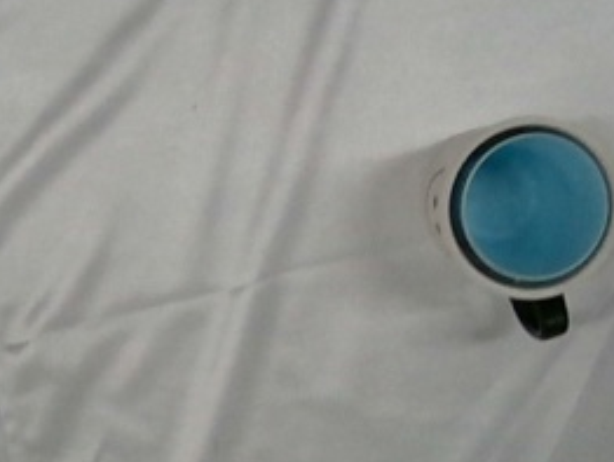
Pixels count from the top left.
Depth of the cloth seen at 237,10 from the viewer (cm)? 55.1
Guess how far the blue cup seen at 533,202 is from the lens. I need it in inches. 20.0
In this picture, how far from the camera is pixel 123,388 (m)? 0.568
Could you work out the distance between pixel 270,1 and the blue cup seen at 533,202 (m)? 0.195
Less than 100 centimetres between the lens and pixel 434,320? Yes
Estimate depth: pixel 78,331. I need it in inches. 22.2
